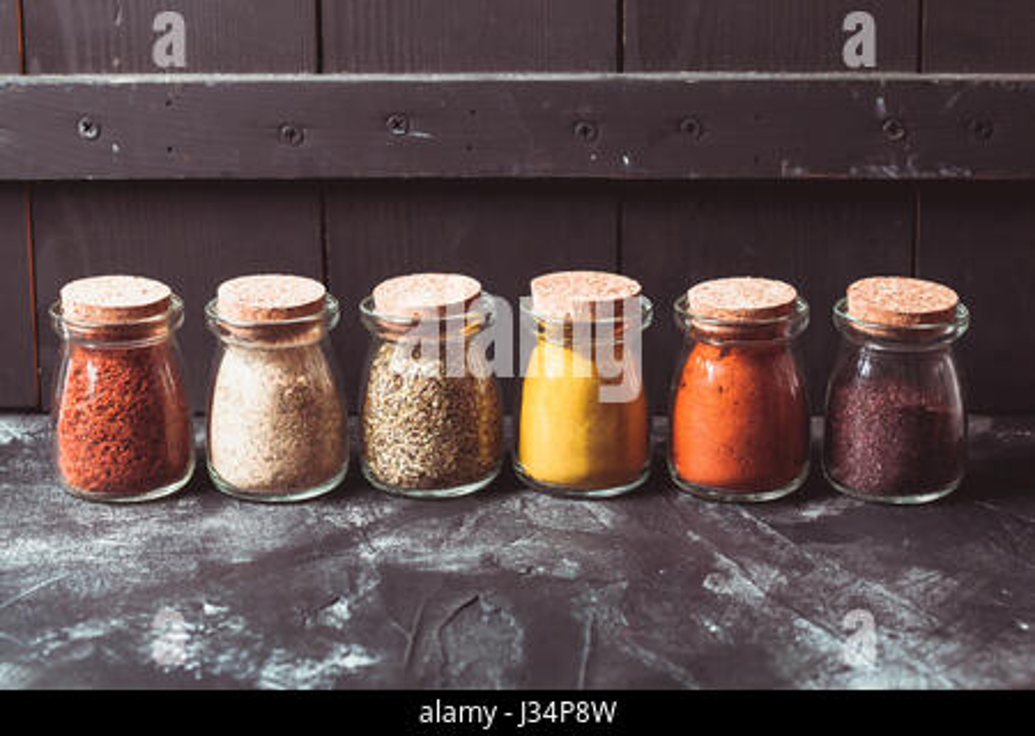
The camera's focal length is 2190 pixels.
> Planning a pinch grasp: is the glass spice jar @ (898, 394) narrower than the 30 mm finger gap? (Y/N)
N
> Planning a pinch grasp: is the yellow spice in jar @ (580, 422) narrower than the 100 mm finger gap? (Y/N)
Y
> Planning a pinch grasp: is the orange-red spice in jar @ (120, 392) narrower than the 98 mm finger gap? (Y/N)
Y
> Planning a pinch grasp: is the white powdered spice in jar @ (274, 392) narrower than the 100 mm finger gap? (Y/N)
Y
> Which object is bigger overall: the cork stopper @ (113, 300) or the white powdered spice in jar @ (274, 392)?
the white powdered spice in jar
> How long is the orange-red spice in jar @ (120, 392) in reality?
around 93 mm
